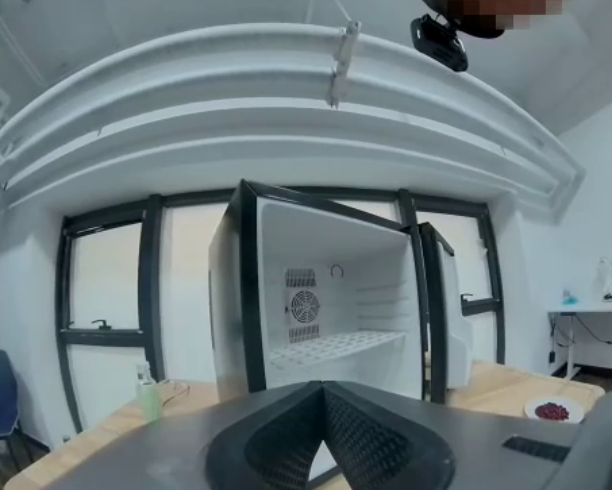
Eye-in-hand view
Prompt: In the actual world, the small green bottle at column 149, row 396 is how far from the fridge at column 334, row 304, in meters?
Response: Roughly 0.574m

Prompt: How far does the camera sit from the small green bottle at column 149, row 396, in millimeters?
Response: Roughly 371mm

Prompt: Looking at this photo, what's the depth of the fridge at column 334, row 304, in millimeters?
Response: Roughly 540mm

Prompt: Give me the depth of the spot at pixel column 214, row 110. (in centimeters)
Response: Roughly 92.7cm

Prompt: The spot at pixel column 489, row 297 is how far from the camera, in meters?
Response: Roughly 1.296m

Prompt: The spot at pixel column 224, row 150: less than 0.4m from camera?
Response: No

